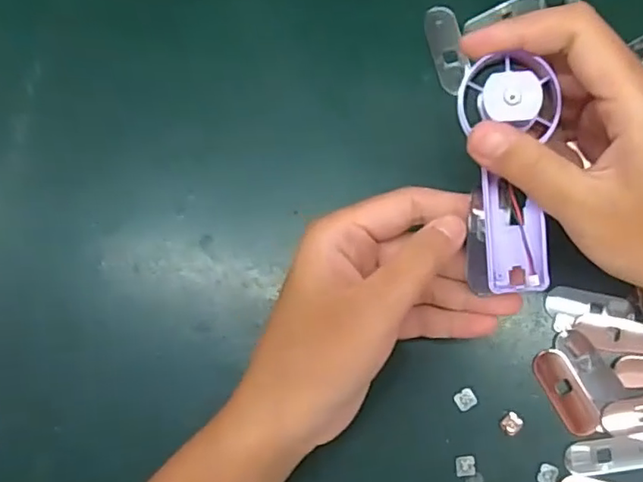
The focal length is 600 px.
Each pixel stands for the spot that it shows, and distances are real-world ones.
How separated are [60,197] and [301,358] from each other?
0.630 feet

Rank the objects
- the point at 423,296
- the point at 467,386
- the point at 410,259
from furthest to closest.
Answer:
the point at 467,386
the point at 423,296
the point at 410,259

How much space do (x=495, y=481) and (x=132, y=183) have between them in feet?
0.851

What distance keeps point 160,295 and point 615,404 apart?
0.849 ft

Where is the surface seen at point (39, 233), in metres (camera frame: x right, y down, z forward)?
(-0.142, -0.002, 0.362)

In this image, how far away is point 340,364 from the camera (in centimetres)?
23.1

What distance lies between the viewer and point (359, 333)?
9.05 inches

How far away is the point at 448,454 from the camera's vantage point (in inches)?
11.80

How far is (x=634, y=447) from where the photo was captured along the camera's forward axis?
0.931 ft

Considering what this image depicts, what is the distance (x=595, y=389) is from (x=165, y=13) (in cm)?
31.3

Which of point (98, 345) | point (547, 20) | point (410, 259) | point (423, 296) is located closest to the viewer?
point (547, 20)

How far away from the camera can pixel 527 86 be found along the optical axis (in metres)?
0.209

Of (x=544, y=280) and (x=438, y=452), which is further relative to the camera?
(x=438, y=452)

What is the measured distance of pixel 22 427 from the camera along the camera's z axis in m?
0.342

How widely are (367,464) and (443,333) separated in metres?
0.083

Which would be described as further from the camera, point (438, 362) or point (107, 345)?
point (107, 345)

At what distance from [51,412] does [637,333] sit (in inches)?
12.29

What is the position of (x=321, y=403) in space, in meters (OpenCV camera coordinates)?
(0.001, 0.064, 0.235)

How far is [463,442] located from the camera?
30.0 centimetres

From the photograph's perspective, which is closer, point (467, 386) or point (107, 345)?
point (467, 386)

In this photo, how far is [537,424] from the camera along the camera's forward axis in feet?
0.973

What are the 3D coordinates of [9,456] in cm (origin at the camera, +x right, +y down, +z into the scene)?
(-15.0, 11.0, 33.9)

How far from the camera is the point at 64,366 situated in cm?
35.0
